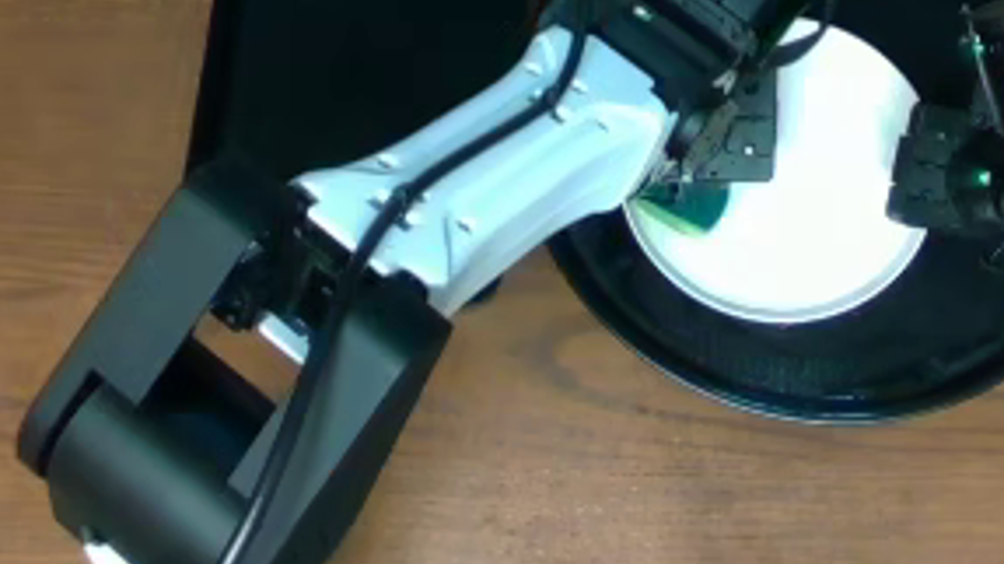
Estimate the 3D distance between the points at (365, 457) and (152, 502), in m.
0.07
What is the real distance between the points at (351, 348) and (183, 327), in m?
0.05
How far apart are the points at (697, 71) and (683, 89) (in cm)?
1.7
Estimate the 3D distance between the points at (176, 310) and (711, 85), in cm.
24.5
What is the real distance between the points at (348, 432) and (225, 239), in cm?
6.7
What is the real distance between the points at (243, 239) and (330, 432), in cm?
6.2
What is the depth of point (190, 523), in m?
0.47
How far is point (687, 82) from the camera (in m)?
0.63
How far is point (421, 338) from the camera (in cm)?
46.0
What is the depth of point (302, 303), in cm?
50.1
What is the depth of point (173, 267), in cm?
47.5
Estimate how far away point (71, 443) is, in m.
0.48
